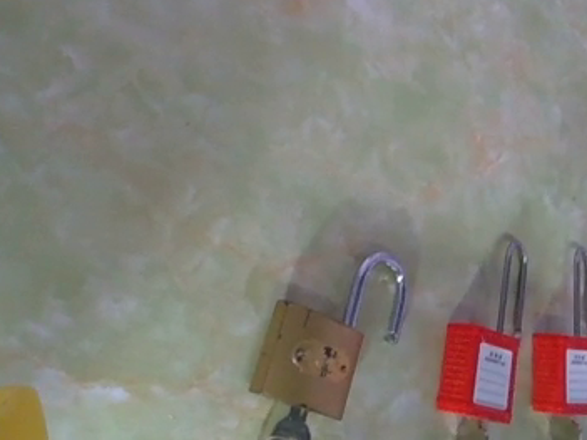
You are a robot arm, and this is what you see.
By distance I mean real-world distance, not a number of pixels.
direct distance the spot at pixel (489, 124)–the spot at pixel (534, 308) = 4.5 inches
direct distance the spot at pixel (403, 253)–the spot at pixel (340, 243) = 1.7 inches
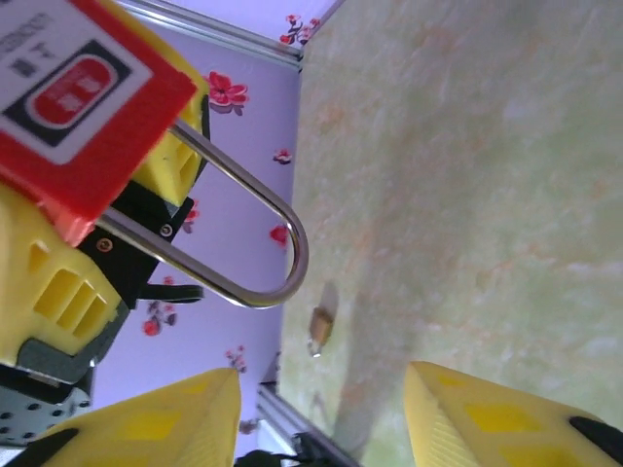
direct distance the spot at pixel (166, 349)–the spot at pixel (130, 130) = 29.5 inches
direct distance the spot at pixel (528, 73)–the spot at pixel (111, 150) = 14.4 inches
